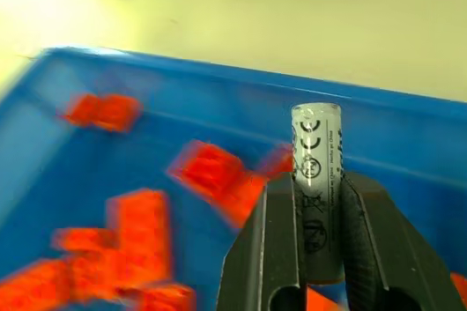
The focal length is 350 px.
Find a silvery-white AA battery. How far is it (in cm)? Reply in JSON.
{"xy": [316, 122], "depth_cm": 8.8}
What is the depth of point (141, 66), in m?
0.215
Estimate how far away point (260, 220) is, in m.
0.071
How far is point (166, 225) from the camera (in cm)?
21.1
